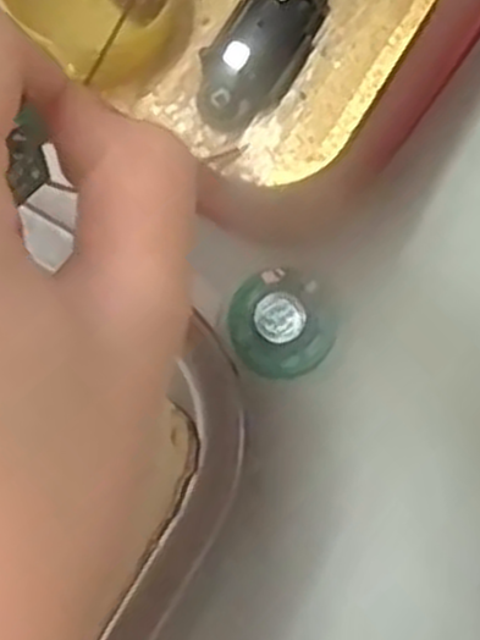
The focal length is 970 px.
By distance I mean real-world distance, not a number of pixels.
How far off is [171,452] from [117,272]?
11.1 cm

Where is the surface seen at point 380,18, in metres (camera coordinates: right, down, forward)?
(0.031, -0.067, 0.208)

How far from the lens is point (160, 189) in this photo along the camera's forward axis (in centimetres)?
16.0

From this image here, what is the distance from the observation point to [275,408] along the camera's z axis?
0.868 feet

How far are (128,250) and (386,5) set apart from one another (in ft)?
0.31

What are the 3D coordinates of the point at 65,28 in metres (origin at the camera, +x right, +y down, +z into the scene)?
(-0.038, -0.063, 0.203)

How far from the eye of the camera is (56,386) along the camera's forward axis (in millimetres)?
137

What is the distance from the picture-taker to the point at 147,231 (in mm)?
156

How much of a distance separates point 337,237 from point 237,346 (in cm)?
4.0

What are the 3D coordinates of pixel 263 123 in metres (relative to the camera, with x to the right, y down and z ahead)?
(0.005, -0.043, 0.207)

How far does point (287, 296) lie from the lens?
259 millimetres

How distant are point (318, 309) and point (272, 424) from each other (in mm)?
32

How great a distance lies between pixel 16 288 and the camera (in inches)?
5.14

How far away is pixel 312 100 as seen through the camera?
20.7 cm

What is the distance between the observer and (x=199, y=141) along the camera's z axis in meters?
0.21

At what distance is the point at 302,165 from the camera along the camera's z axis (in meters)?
0.21
